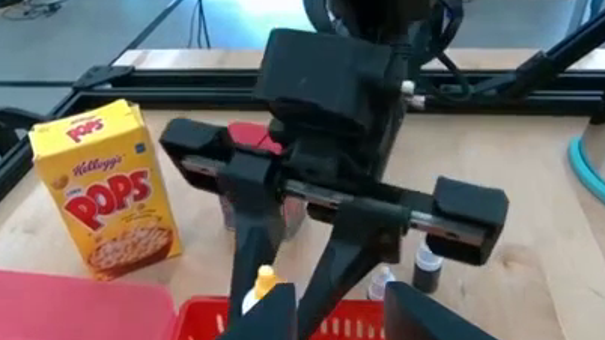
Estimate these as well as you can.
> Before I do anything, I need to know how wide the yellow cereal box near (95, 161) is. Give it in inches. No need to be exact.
Roughly 3 in
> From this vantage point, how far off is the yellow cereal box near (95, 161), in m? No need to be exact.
Roughly 0.32 m
